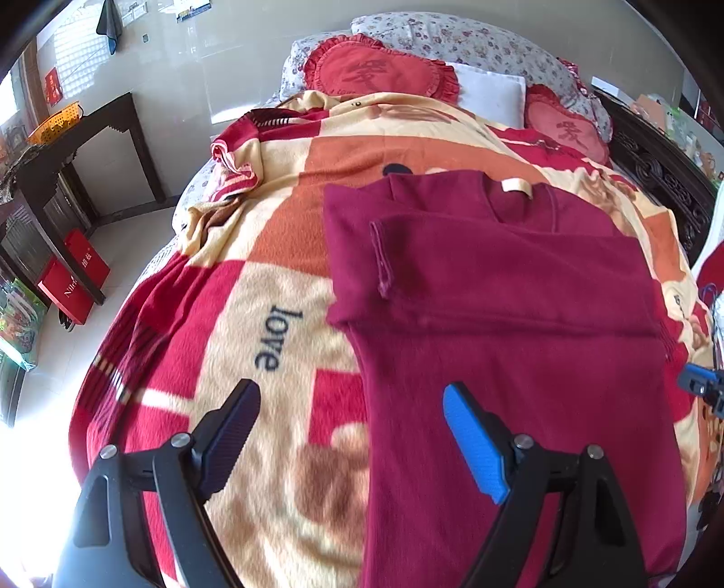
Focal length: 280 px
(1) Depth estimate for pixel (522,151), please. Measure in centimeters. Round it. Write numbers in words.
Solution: thirty-five centimetres
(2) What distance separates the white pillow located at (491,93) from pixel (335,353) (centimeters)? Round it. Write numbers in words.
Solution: eighty-seven centimetres
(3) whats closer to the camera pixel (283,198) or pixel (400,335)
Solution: pixel (400,335)
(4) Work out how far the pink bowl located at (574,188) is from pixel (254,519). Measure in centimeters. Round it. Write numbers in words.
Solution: not in the image
